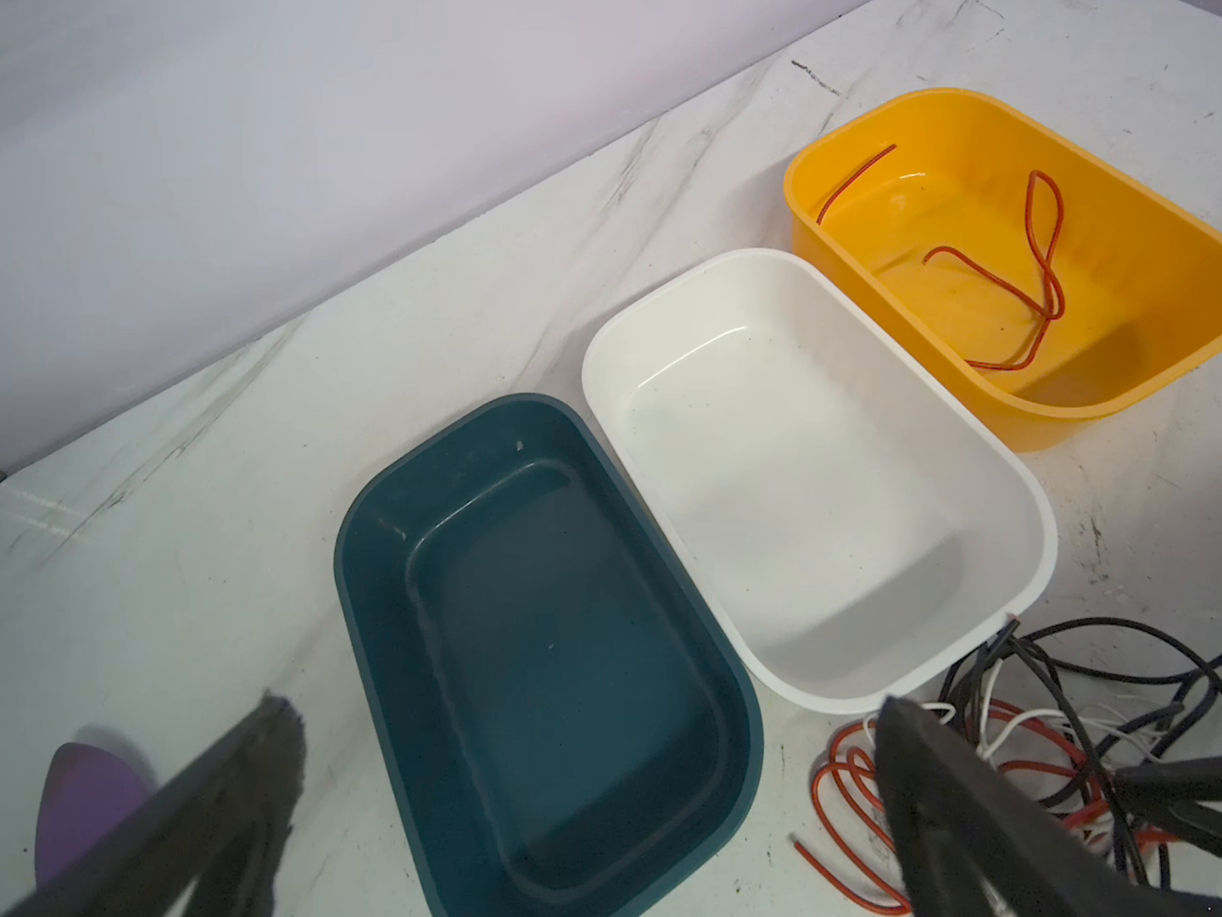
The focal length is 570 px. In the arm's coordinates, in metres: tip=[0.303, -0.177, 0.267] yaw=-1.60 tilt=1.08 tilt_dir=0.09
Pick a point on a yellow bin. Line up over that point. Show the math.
Yellow bin: pixel (1160, 282)
Going straight down, the gripper lands at: (696, 797)
Gap right in the picture ≈ 0.305 m
Gap up in the picture ≈ 0.237 m
Picture right, in the arm's axes = (cos(yaw), sin(yaw)) = (cos(-1.60), sin(-1.60)) = (-0.029, -1.000)
Picture up, in the arm's axes = (-sin(yaw), cos(yaw)) = (1.000, -0.029)
Move = gap right · picture right + gap up · picture up = 0.305 · (-0.029, -1.000) + 0.237 · (1.000, -0.029) = (0.228, -0.312) m
New position = tip + move = (0.303, -0.177) + (0.228, -0.312) = (0.531, -0.489) m
Length of the move = √(0.228² + (-0.312)²) = 0.386 m
Lined up already (within 0.02 m)? 0.386 ≥ 0.02, so no
